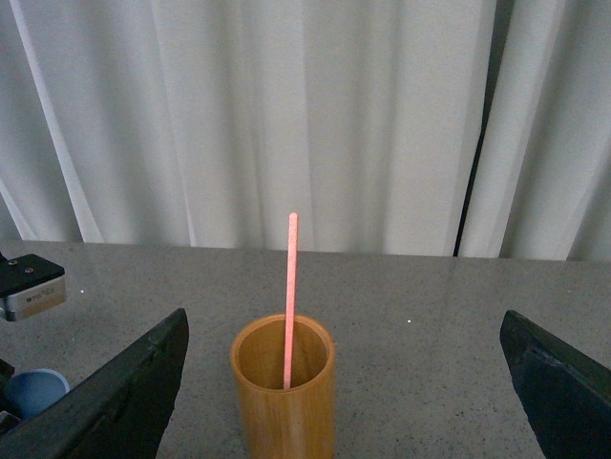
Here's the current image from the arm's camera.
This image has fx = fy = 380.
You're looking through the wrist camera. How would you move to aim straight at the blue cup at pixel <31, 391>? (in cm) left by 23.5 / down by 19.7
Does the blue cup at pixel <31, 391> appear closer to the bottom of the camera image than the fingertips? yes
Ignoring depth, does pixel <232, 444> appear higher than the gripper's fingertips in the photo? no
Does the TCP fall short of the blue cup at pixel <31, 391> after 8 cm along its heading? yes
